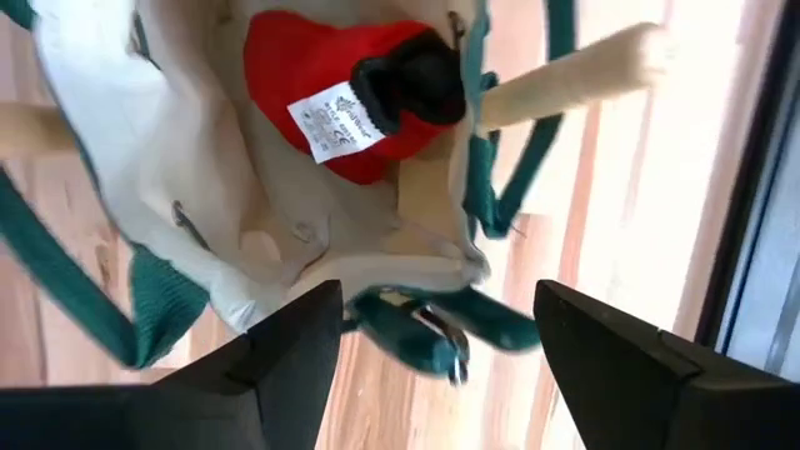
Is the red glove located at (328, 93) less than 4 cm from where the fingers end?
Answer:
No.
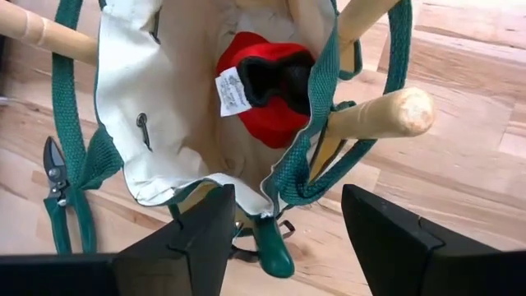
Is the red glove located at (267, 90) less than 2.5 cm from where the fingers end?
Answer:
No.
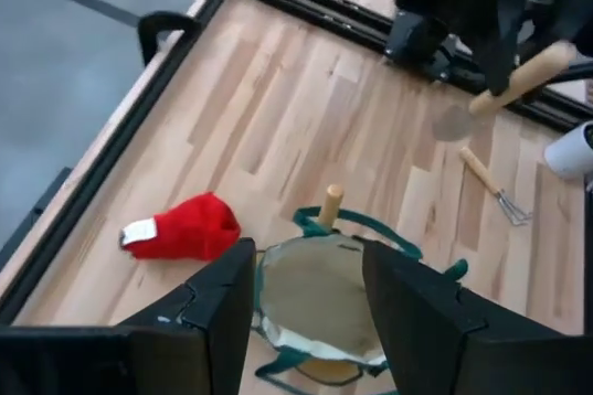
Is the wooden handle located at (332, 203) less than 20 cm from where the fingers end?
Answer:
No.
